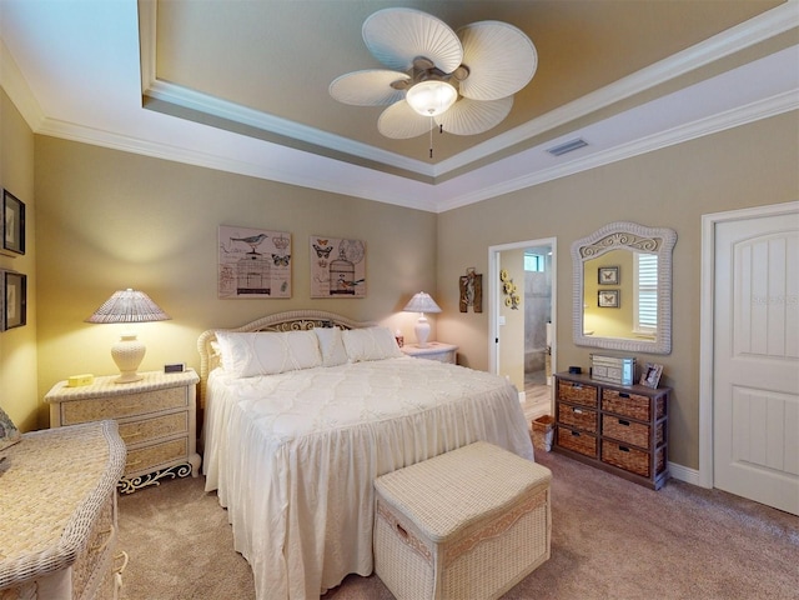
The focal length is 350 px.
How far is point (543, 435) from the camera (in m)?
3.25
